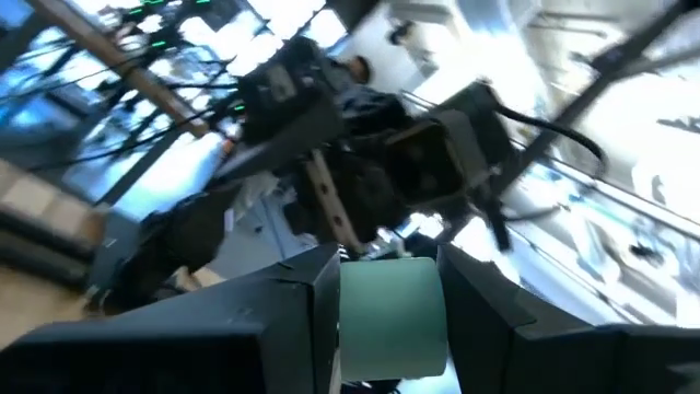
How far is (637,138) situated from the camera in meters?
2.824

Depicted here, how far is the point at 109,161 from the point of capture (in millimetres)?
2258

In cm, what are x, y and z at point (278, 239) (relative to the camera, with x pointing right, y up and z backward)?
(-83.5, -42.6, -393.4)

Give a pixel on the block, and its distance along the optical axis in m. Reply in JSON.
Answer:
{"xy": [391, 317], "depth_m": 0.097}

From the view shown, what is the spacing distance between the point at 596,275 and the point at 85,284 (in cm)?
515.5

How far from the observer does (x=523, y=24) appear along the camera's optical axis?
310.9 centimetres

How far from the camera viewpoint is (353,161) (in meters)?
0.212

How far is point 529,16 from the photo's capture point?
3.082 m

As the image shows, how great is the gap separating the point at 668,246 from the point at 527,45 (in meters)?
2.267

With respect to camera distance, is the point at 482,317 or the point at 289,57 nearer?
the point at 482,317

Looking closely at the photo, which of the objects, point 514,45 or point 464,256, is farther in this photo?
point 514,45

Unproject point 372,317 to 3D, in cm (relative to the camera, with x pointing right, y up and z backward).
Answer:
(0.5, -3.2, -9.7)

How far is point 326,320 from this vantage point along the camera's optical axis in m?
0.081

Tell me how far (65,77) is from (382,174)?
288.2 cm

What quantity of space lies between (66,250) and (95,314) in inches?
3.73

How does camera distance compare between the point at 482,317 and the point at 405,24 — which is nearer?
the point at 482,317

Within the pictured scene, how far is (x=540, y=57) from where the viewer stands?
3.375 m

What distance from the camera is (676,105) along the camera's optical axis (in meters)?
2.387
